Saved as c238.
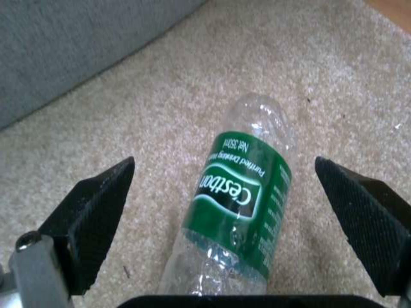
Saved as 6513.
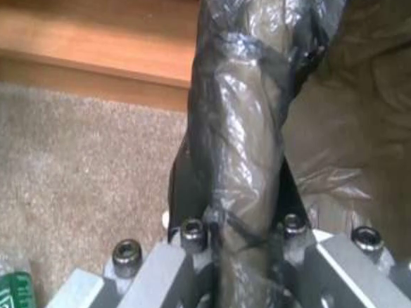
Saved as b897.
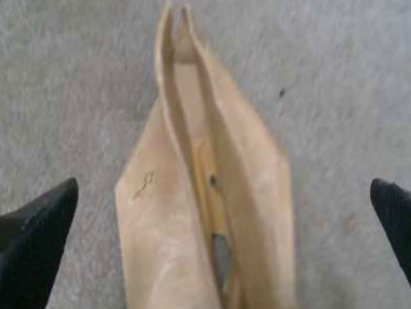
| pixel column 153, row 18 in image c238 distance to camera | 0.26 m. |
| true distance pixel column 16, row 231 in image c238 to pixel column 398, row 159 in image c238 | 0.39 m. |
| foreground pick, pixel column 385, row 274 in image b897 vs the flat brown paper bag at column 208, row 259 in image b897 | The flat brown paper bag at column 208, row 259 in image b897. |
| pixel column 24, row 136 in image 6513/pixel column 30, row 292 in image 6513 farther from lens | Pixel column 24, row 136 in image 6513. |
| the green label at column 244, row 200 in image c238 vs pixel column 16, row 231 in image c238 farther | Pixel column 16, row 231 in image c238. |
